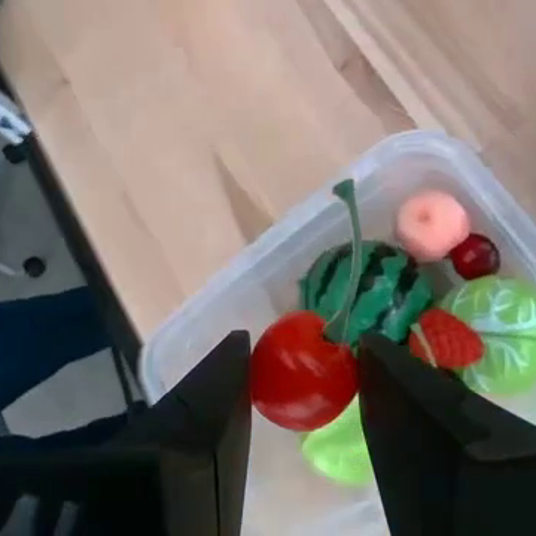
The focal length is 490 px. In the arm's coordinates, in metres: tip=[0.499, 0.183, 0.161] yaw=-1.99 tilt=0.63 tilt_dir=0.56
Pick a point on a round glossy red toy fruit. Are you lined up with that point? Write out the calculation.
Round glossy red toy fruit: pixel (474, 255)
Where the gripper would land if it went straight down: (310, 350)
Offset right in the image ≈ 0.015 m
Offset up in the image ≈ 0.022 m
Image right, in the arm's axes = (cos(yaw), sin(yaw)) = (cos(-1.99), sin(-1.99)) = (-0.407, -0.913)
Image up, in the arm's axes = (-sin(yaw), cos(yaw)) = (0.913, -0.407)
Move = offset right × image right + offset up × image up = 0.015 × (-0.407, -0.913) + 0.022 × (0.913, -0.407) = (0.014, -0.023) m
Target = tip + move = (0.499, 0.183) + (0.014, -0.023) = (0.513, 0.160) m
Distance to move = √(0.014² + (-0.023)²) = 0.027 m
Lined up (within 0.02 m)? 0.027 ≥ 0.02, so no
